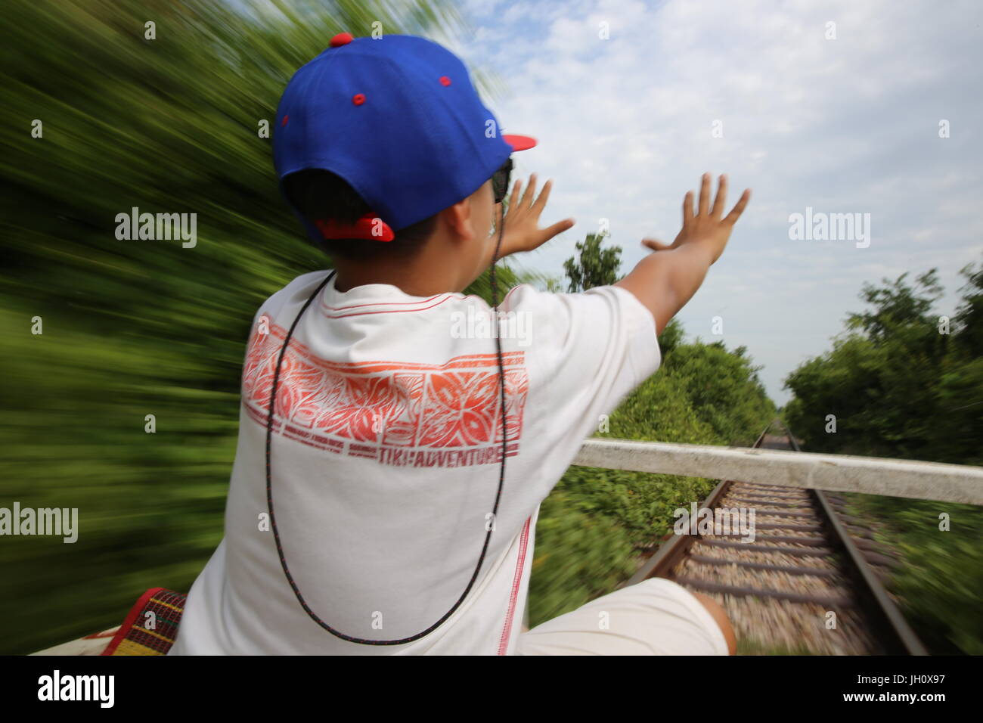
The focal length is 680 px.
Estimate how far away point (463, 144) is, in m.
0.56
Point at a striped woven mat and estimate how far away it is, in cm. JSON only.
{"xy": [150, 625], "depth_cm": 68.8}
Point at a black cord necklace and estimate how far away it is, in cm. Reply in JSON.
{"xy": [269, 478], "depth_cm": 53.7}
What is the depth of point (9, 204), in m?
0.81
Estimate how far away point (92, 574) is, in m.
0.84
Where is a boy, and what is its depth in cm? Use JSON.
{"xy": [426, 392], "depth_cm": 50.1}
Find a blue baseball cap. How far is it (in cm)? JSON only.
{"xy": [392, 127], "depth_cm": 53.3}
